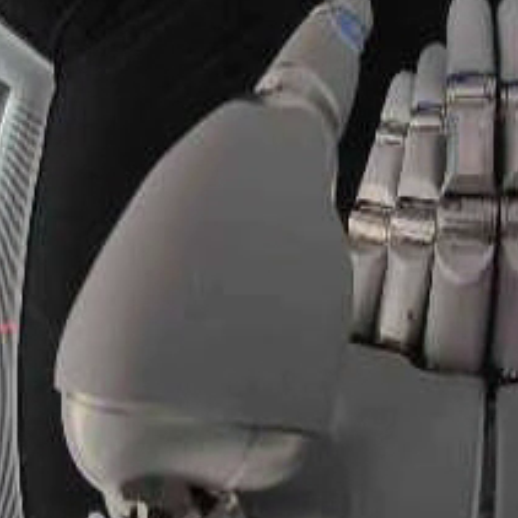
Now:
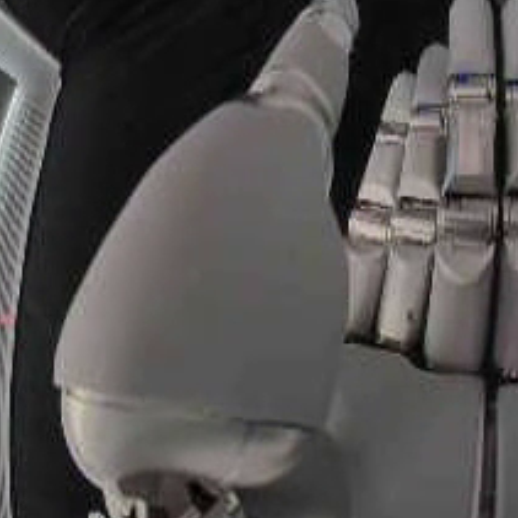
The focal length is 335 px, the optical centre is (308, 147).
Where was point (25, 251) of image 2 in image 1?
[26, 257]
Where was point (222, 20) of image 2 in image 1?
[212, 9]
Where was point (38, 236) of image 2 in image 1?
[37, 242]
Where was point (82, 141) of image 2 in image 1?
[77, 142]
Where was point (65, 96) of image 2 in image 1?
[59, 98]
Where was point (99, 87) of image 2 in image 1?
[92, 86]
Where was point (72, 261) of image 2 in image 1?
[72, 264]
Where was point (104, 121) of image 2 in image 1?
[98, 120]
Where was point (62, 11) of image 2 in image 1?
[53, 13]
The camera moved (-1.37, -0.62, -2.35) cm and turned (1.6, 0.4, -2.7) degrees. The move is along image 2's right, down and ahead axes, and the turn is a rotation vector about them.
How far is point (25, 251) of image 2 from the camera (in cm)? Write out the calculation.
In image 1: (26, 257)
Lens distortion: too large to triangulate
Estimated depth: about 108.0 cm
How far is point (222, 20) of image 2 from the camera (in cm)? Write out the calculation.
In image 1: (212, 9)
Lens distortion: too large to triangulate
Estimated depth: about 90.1 cm
